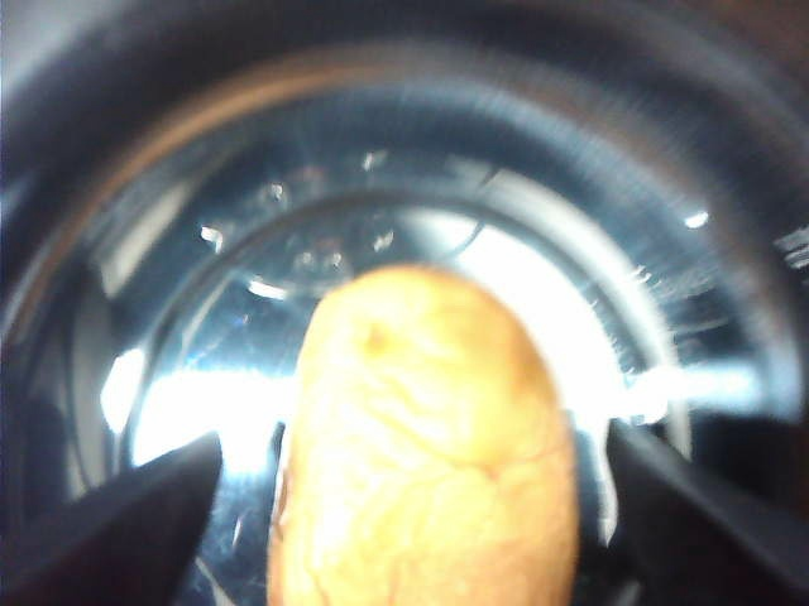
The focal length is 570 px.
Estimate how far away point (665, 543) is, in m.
0.101
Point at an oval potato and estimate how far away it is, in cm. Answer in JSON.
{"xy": [424, 456], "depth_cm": 8.8}
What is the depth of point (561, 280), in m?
0.142
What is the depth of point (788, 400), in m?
0.110
